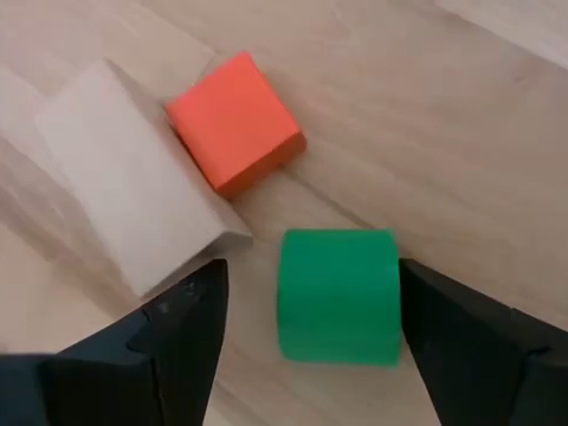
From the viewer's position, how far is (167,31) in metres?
0.130

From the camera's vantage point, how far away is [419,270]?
9.8 cm

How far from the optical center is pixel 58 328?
0.414ft

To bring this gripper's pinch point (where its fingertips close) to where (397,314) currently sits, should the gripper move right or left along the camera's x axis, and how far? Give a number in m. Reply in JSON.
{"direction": "right", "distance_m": 0.019}

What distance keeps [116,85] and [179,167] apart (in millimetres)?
29

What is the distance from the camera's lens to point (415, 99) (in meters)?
0.112

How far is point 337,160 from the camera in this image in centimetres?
11.4

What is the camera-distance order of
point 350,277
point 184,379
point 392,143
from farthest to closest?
point 392,143, point 350,277, point 184,379

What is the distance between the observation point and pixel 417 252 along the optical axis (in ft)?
0.353

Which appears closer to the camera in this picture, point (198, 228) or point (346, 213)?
point (198, 228)

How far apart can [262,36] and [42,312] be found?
0.119 m

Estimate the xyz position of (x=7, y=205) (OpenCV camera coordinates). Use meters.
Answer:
(-0.100, -0.003, 0.135)

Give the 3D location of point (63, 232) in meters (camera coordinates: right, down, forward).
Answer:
(-0.076, 0.007, 0.130)

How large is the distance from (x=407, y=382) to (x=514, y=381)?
1.87 inches

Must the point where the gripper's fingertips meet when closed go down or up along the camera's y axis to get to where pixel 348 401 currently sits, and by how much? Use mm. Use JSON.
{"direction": "down", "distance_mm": 33}

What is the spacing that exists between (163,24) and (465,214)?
4.53 inches

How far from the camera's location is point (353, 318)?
0.090 m

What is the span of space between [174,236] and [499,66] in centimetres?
10.0

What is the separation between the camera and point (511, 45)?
10.8 cm

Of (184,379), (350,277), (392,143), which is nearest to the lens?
(184,379)

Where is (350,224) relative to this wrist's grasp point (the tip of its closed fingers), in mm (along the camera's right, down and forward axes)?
(12, -17, 2)

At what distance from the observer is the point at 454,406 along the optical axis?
79 millimetres

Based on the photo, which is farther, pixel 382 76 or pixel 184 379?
pixel 382 76

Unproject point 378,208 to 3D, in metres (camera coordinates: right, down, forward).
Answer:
(0.027, -0.001, 0.111)

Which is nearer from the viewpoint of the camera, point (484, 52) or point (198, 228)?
point (198, 228)

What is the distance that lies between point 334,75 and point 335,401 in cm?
9.6

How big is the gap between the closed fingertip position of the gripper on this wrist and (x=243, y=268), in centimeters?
2.2
